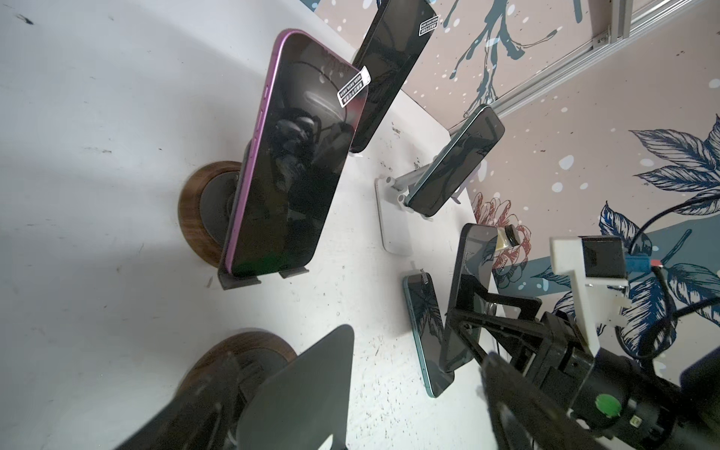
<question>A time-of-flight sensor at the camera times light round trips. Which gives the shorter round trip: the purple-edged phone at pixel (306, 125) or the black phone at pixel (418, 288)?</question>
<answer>the purple-edged phone</answer>
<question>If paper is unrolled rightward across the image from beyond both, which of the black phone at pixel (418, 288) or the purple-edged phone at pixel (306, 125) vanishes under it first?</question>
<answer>the purple-edged phone</answer>
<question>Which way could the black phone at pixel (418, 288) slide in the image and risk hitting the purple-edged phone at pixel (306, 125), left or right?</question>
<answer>left</answer>
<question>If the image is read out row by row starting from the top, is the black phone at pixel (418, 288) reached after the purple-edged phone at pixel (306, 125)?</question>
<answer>yes</answer>
